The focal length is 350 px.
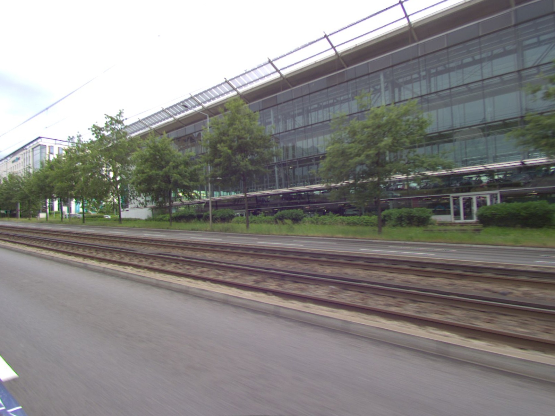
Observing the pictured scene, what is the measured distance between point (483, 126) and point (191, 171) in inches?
1162

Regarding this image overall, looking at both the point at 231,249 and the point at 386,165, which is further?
the point at 386,165

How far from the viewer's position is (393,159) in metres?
24.0

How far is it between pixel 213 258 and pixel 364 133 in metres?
16.8

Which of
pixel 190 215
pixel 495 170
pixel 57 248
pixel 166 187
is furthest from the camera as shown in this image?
pixel 190 215

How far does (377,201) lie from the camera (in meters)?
23.0

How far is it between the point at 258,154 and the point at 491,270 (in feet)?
70.4

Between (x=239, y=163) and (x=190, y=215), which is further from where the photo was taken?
(x=190, y=215)

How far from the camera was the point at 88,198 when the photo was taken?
4803 cm

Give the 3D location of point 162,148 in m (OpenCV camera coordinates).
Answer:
(-12.34, -6.15, 36.42)

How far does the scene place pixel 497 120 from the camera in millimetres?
29904

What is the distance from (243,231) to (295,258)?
1858 cm

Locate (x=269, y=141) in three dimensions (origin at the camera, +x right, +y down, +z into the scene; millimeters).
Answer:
(-708, -5554, 29693)

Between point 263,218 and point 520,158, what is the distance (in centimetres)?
2371

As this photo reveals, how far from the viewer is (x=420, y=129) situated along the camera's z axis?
23.3 meters

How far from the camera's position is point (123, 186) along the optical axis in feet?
148

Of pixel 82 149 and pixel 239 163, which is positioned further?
pixel 82 149

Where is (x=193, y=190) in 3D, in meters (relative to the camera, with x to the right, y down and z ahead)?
(-9.87, -2.02, 40.05)

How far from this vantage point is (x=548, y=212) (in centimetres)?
2226

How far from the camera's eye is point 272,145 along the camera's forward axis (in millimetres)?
29952

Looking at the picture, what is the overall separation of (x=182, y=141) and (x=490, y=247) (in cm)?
5342

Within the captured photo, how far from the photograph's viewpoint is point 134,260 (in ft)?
38.2

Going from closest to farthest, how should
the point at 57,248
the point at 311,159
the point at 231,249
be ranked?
1. the point at 231,249
2. the point at 57,248
3. the point at 311,159
